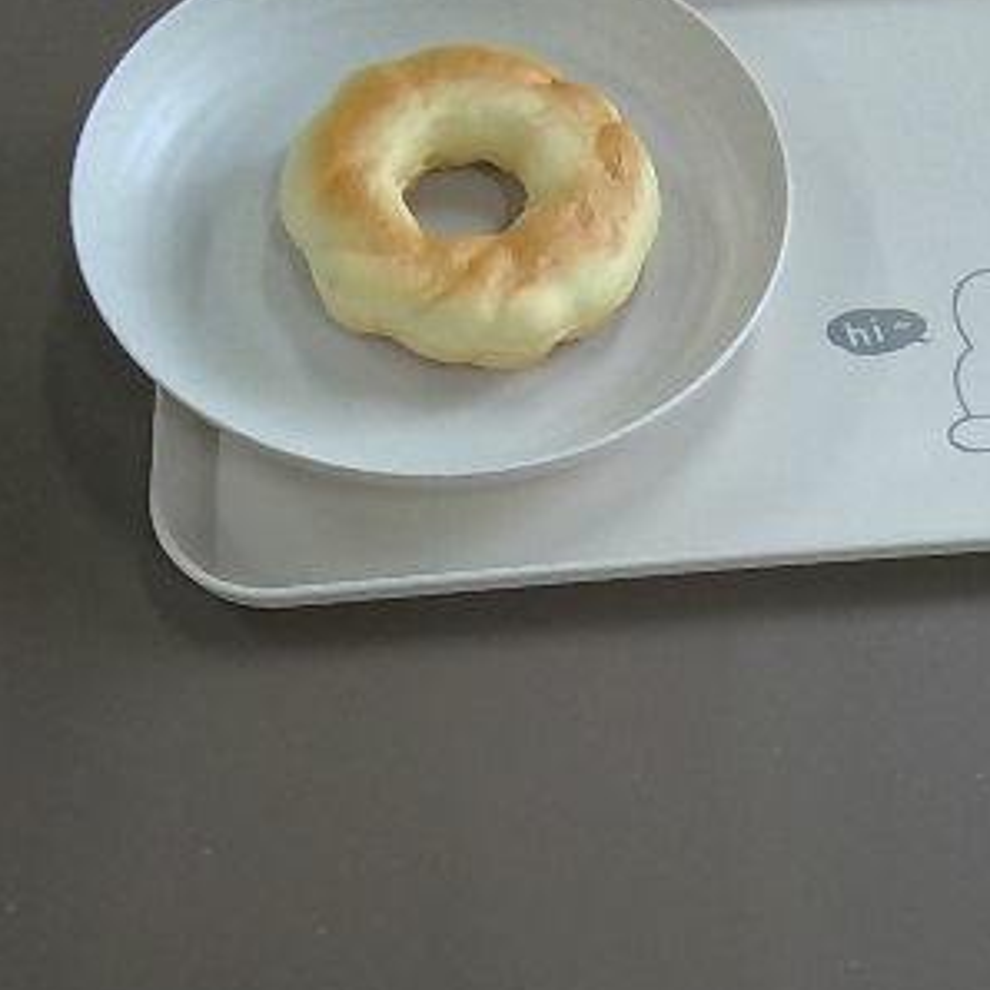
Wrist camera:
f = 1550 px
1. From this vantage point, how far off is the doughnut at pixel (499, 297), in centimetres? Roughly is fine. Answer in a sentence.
The doughnut at pixel (499, 297) is at a depth of 41 centimetres.
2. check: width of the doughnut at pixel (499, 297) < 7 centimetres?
No.
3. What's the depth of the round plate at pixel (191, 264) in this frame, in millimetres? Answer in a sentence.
In camera coordinates, the round plate at pixel (191, 264) has a depth of 441 millimetres.
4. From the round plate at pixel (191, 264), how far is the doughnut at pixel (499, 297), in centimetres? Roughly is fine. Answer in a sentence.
As the crow flies, the round plate at pixel (191, 264) to the doughnut at pixel (499, 297) is 10 centimetres.
